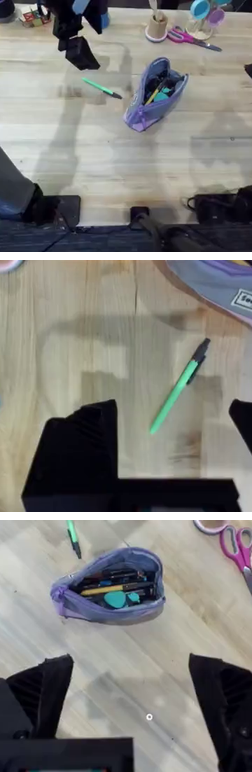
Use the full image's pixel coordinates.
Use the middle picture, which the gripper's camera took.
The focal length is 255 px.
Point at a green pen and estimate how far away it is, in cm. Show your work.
Position in the image: (176, 387)
Edges: (152, 433), (209, 339)
Span in pixels = √((209 - 152)² + (433 - 339)²) = 110 px
Actual span ≈ 14.4 cm
Depth = focal length · actual span / span in pixels = 255 · 14.4 / 110 = 33.4 cm
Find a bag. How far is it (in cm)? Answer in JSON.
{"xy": [244, 291], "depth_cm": 26.5}
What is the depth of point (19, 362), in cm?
35.8
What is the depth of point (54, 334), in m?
0.348
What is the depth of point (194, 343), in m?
0.334
